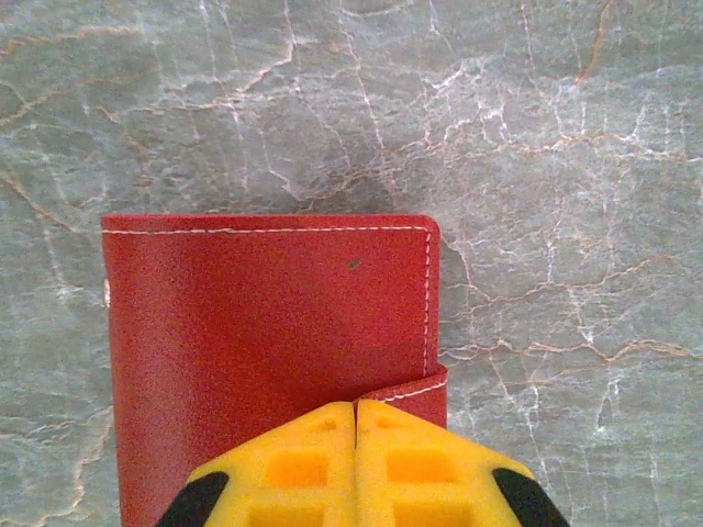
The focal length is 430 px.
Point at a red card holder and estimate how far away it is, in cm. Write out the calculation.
Pixel: (253, 321)
Opposite edges: (112, 371), (436, 354)
Size in the image = sqrt((436 - 112)**2 + (371 - 354)**2) = 324 px
Physical size ~ 7.5 cm
Depth = focal length * physical size / size in the image = 430 * 7.5 / 324 = 10.0 cm
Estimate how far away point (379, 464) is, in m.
0.066
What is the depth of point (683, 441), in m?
0.133
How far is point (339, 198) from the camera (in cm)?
12.1
